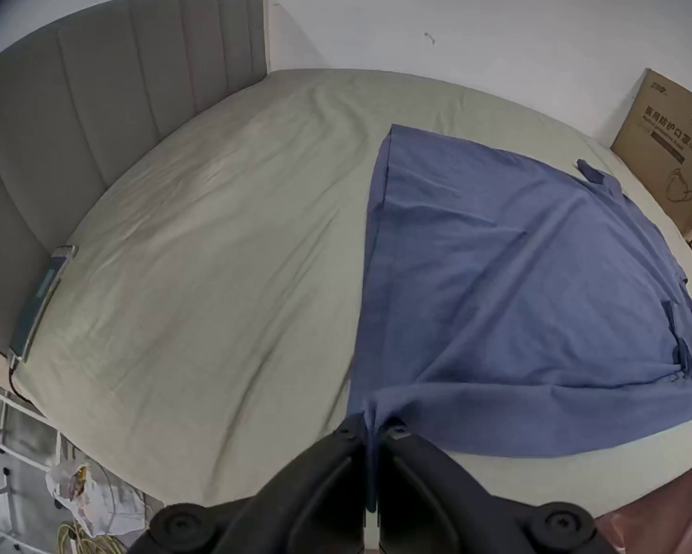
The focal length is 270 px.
When the surface at (412, 340) and the surface at (342, 443) are compared by camera distance, the farther is the surface at (412, 340).
From the camera's viewpoint, the farther of the surface at (496, 388) and the surface at (404, 151) is the surface at (404, 151).
Of the surface at (182, 334) and the surface at (330, 140), the camera is closer to the surface at (182, 334).
From the viewpoint of this photo, the surface at (497, 285) is 20.7 centimetres away.
The actual distance between the surface at (342, 443) and the surface at (404, 151) is close to 37.3 centimetres.
The surface at (497, 285) lies at a distance from the surface at (182, 334) of about 26.1 centimetres.
